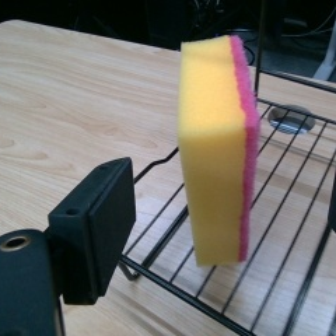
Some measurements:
Measured from the camera, the yellow sponge at (215, 147) is 108 mm away.
Measured from the camera, point (231, 171) is 116 mm away.
Measured from the camera, point (53, 115) is 375 mm away.
Measured from the camera, point (71, 215) is 73 mm away.
Measured from the camera, point (297, 115) is 311 mm away.
Measured from the camera, point (45, 100) is 399 mm away.
The photo places point (207, 126) at a depth of 106 mm.
